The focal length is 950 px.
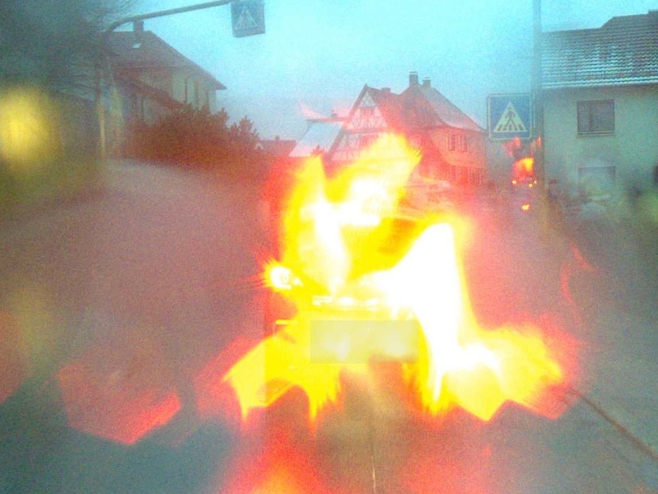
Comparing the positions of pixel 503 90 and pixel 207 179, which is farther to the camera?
pixel 207 179

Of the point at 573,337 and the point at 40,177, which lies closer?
the point at 573,337

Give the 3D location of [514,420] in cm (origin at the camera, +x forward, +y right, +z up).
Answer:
(688, 133, -119)

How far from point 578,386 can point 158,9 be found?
1984cm

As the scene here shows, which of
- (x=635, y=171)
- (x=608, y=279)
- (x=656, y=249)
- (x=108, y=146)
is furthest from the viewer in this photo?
(x=635, y=171)

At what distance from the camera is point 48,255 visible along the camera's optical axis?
15.1 meters

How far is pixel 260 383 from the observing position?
23.7 feet

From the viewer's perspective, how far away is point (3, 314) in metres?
12.6

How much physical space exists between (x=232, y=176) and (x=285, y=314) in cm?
2733

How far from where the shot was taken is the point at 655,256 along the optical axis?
850 inches

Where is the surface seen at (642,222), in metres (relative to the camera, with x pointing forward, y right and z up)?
(21.15, 7.02, 0.52)

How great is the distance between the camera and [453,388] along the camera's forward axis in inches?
284

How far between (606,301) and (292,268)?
24.4ft

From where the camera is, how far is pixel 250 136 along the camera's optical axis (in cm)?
3618

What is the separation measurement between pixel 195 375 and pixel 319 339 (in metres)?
1.83

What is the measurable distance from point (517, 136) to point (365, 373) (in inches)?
417

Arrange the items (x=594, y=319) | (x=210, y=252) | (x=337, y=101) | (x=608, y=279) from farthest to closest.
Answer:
(x=210, y=252), (x=608, y=279), (x=594, y=319), (x=337, y=101)

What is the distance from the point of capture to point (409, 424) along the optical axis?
272 inches

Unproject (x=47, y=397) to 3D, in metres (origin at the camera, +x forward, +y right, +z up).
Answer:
(7.50, -2.19, -1.11)

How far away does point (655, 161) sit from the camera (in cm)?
4003

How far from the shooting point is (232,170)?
113 feet

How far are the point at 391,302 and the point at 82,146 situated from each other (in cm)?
1978
